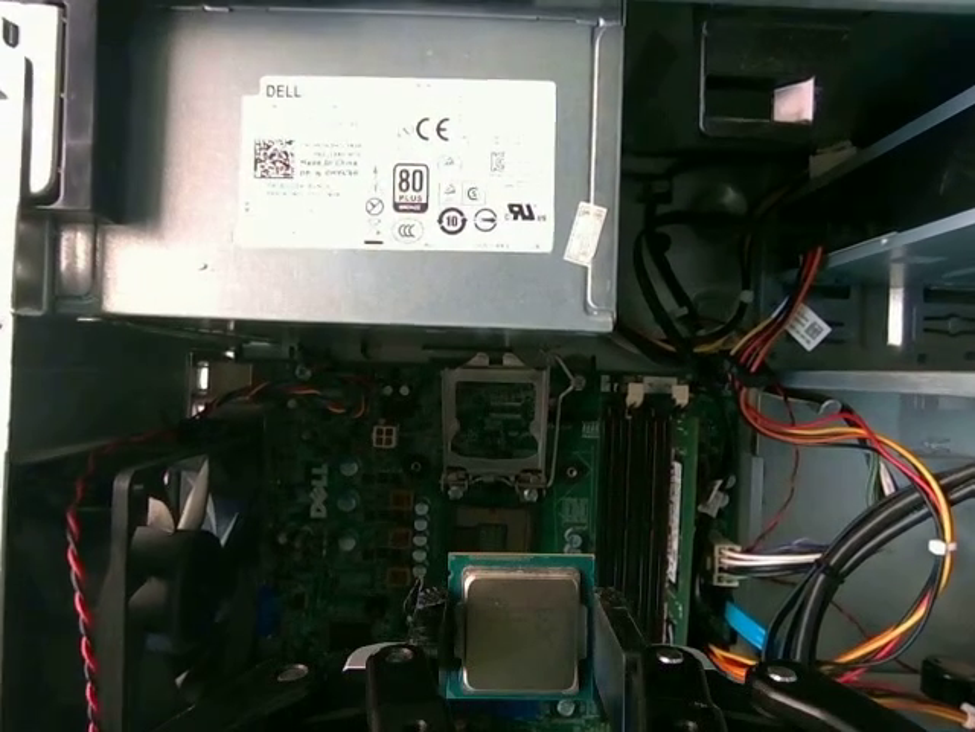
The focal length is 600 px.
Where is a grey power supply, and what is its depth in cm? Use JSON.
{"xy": [367, 170], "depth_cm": 14.9}
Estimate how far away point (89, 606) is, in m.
0.144
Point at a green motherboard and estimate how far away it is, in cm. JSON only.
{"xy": [383, 505], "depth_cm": 29.1}
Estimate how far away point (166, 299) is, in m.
0.149
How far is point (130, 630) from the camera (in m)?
0.152
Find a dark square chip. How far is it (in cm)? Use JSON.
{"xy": [491, 526], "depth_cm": 29.1}
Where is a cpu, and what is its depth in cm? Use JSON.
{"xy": [518, 629], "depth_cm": 15.1}
